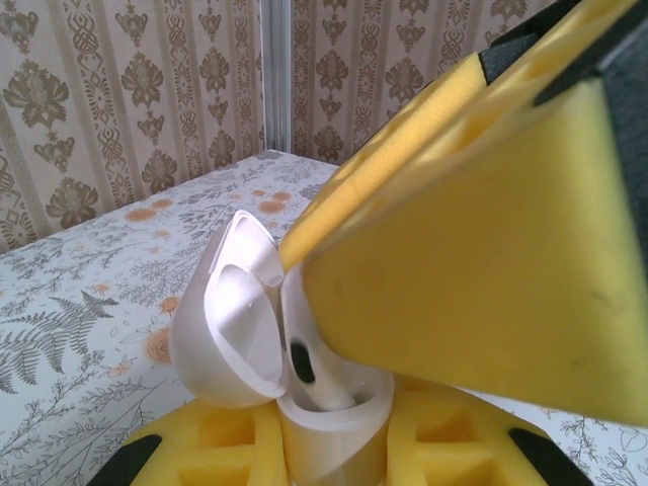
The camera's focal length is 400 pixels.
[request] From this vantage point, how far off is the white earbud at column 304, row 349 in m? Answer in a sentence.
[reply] I'd estimate 0.065 metres.
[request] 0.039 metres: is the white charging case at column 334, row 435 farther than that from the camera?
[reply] yes
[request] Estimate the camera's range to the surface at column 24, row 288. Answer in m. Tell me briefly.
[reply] 0.399 metres, roughly.
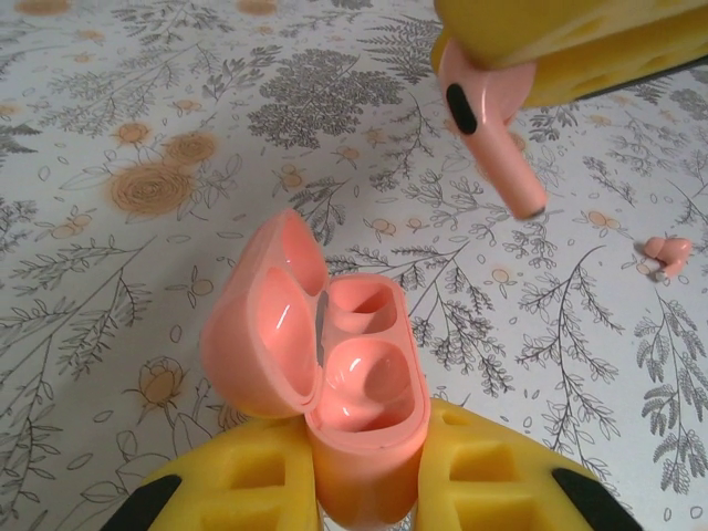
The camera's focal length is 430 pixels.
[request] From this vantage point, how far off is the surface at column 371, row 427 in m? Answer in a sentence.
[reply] I'd estimate 0.074 metres.
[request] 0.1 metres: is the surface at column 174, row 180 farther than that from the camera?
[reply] yes
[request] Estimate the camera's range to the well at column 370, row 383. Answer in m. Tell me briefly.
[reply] 0.082 metres, roughly.
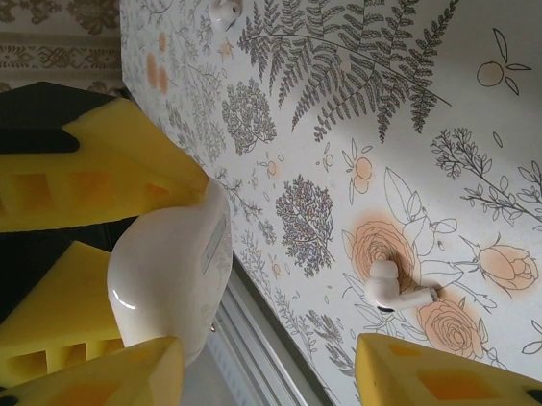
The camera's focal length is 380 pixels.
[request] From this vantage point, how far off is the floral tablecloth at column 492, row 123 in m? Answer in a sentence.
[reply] I'd estimate 0.126 metres.
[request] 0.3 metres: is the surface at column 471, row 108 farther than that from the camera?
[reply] no
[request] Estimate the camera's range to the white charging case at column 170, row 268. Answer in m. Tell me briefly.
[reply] 0.087 metres, roughly.
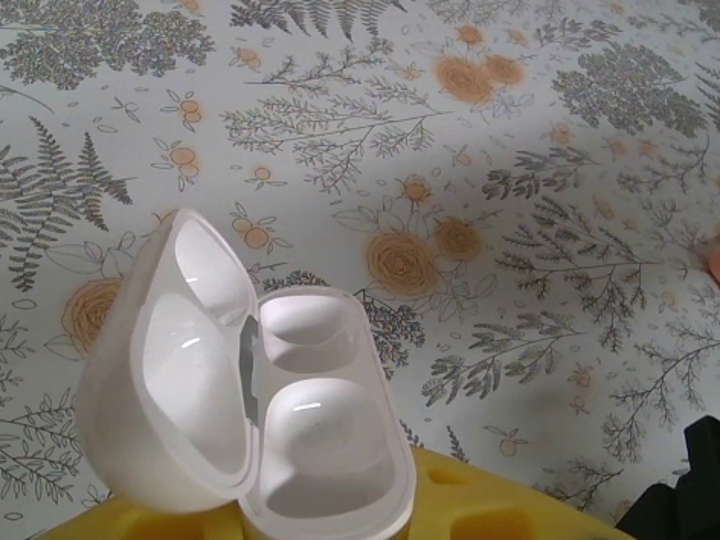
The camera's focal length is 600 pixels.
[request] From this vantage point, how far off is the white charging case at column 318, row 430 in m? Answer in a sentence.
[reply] I'd estimate 0.079 metres.
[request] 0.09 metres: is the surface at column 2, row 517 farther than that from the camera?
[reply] yes
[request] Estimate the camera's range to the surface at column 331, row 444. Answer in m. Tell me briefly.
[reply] 0.078 metres, roughly.
